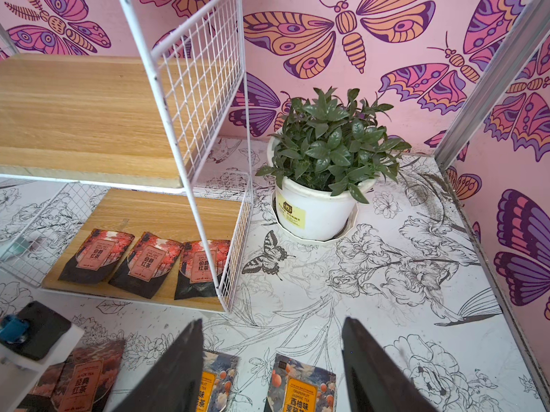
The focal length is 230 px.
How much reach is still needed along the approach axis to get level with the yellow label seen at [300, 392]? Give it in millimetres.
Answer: 96 mm
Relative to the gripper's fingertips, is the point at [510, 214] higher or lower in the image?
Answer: Higher
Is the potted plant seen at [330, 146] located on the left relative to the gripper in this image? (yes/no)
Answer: No
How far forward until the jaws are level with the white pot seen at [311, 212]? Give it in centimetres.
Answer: 23.4 cm
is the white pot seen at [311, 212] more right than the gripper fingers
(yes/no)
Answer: Yes
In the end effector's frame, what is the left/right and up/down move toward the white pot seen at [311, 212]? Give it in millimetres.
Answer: 55 mm to the right, 76 mm down
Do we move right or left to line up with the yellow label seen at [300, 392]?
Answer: Right
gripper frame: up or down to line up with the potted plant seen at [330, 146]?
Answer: Up
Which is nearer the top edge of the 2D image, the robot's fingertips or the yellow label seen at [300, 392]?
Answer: The robot's fingertips
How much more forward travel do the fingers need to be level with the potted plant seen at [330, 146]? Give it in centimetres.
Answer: 20.0 cm
